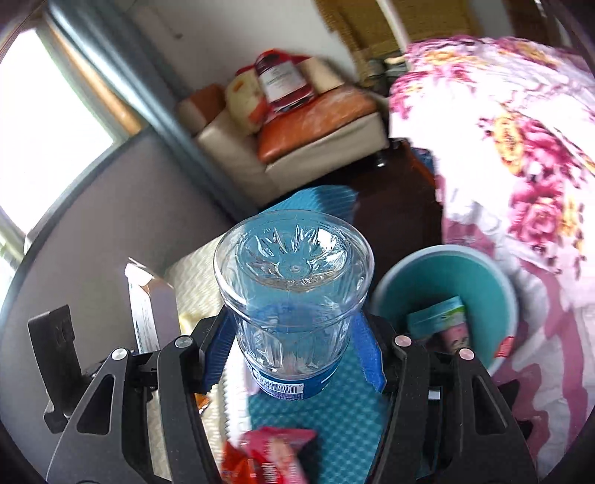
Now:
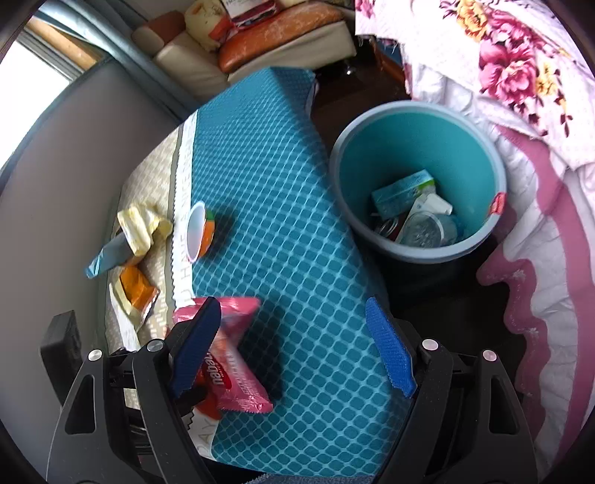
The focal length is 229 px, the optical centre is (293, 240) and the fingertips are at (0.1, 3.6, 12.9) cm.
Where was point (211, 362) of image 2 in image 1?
[269, 469]
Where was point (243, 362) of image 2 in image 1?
[301, 469]
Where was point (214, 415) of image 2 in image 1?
out of view
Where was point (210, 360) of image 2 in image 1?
[268, 469]
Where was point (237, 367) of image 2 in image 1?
[296, 472]
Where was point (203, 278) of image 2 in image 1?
[258, 405]
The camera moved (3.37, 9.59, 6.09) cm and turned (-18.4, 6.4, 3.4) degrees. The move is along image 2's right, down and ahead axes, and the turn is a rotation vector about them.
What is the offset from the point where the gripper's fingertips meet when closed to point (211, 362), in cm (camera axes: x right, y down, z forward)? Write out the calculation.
Match in image 1: (269, 469)
Lens distortion: too large to triangulate
Estimated depth: about 16.6 cm
Right of the camera: about -7.0 cm
Down from the camera: about 10.4 cm
From the fingertips = (right, down, depth) - fingertips = (-7.0, 10.4, 16.6) - (0.1, 3.6, 12.9) = (-7.1, 6.8, 3.7) cm
Would the fingertips close on that exact spot? no
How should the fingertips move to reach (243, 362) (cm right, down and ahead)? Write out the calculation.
Match in image 1: (301, 469)
Lens distortion: too large to triangulate
Estimated depth: about 16.7 cm
Right of the camera: about -4.2 cm
Down from the camera: about 10.1 cm
From the fingertips = (right, down, depth) - fingertips = (-4.2, 10.1, 16.7) - (0.1, 3.6, 12.9) = (-4.3, 6.5, 3.8) cm
Would the fingertips close on that exact spot? no
